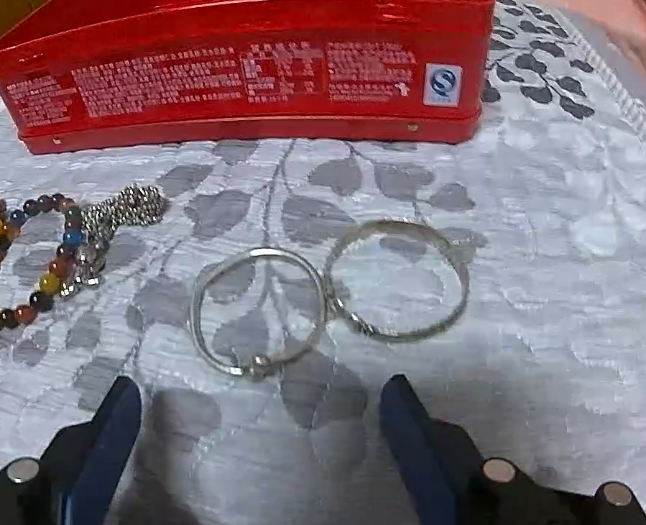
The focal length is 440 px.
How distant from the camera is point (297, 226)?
0.536ft

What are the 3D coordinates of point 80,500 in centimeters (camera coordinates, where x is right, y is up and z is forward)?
(-4.0, -4.1, 5.8)

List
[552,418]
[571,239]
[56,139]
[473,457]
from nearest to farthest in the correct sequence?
[473,457], [552,418], [571,239], [56,139]

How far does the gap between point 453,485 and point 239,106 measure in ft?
0.553

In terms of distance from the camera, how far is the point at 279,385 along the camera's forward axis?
4.97 inches

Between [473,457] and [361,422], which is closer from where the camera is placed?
[473,457]

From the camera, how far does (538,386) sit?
122 millimetres

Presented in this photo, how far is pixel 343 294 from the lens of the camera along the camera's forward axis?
0.145 meters

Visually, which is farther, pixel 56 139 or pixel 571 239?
pixel 56 139

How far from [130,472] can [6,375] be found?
0.064 meters

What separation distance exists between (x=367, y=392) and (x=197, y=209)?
99 millimetres

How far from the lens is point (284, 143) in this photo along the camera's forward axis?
19.5cm

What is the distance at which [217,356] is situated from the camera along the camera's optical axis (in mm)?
132

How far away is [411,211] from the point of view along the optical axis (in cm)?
16.7

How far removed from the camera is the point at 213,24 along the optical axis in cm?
15.1

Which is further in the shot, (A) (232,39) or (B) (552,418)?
(A) (232,39)

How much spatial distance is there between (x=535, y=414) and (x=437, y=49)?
135 millimetres

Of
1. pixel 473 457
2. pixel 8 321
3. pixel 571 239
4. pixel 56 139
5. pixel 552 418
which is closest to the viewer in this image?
pixel 473 457

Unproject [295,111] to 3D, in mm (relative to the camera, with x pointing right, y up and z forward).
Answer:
(-11, 66, 185)

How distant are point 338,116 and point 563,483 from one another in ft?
0.533

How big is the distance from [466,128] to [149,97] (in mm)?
143

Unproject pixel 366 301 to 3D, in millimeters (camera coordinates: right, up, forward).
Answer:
(14, -13, 143)

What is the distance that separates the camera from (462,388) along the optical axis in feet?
0.405
